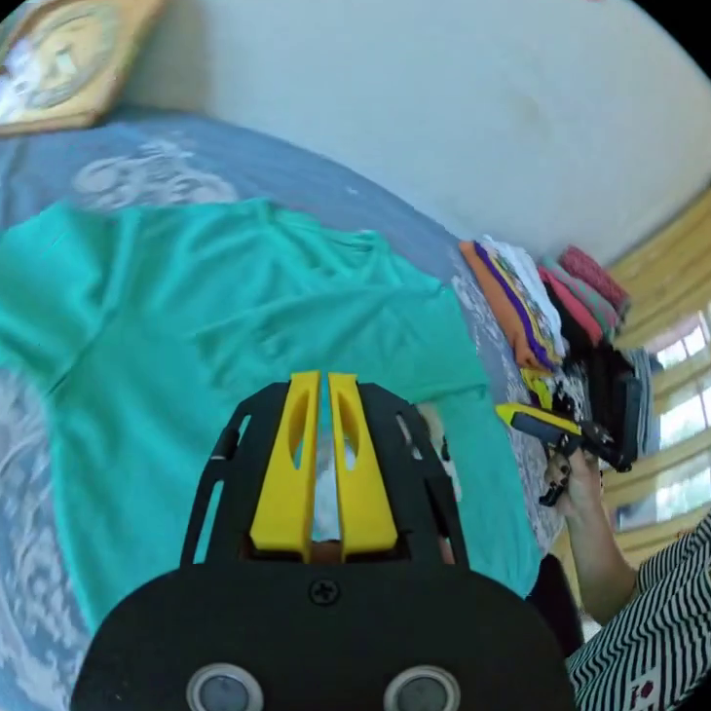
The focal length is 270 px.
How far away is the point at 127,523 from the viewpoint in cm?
16.4

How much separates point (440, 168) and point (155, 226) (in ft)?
2.97

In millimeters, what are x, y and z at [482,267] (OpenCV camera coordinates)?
(451, -315, 902)

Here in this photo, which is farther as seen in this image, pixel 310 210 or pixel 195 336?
pixel 310 210

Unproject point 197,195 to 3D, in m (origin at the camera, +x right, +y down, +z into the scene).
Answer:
(-0.261, -0.285, 0.380)

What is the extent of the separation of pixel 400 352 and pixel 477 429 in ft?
0.76

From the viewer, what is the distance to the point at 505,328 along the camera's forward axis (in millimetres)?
841

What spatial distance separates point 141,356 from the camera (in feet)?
0.79

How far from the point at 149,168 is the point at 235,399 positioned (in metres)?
0.47

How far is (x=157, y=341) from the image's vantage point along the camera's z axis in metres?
0.26

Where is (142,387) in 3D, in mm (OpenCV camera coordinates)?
(-221, 28, 230)

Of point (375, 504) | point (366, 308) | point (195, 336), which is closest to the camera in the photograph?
point (375, 504)

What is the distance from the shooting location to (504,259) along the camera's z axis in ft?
2.82

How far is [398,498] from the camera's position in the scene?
0.07m

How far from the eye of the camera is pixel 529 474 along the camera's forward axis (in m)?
0.59

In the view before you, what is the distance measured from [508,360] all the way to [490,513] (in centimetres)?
48.6

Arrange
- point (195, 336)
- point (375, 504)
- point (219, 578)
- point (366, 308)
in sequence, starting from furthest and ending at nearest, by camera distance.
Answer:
point (366, 308) → point (195, 336) → point (375, 504) → point (219, 578)

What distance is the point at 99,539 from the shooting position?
5.50 inches

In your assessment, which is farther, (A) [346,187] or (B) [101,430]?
(A) [346,187]

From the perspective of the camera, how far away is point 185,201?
1.180 ft

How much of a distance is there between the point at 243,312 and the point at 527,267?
1055mm

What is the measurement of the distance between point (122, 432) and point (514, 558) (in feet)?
2.29

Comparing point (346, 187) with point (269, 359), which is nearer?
point (269, 359)
